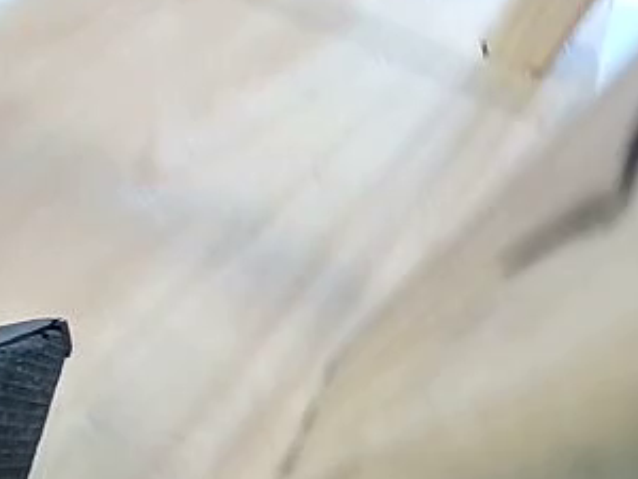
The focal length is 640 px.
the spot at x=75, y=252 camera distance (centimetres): 13.3
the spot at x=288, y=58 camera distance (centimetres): 18.4
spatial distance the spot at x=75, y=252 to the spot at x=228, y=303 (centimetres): 3.3
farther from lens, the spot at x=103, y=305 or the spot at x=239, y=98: spot at x=239, y=98
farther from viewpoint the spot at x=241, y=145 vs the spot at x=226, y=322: spot at x=241, y=145
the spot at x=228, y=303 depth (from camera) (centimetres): 13.0
